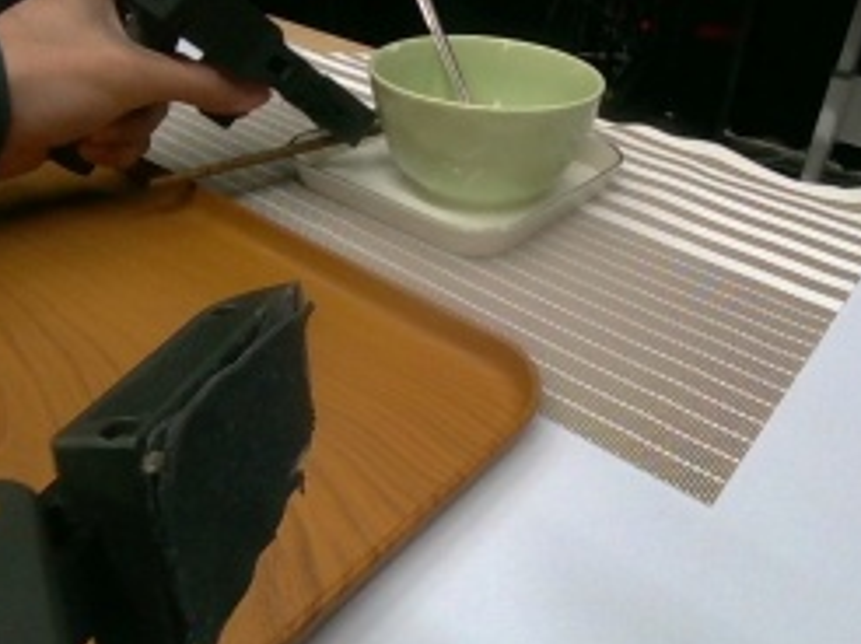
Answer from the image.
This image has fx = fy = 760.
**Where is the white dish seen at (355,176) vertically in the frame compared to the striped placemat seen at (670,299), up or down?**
Up.

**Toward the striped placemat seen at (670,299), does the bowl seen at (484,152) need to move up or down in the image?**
Down.

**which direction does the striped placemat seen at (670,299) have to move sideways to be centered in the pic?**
Left.

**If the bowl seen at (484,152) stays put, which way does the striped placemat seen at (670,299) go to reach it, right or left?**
Left.

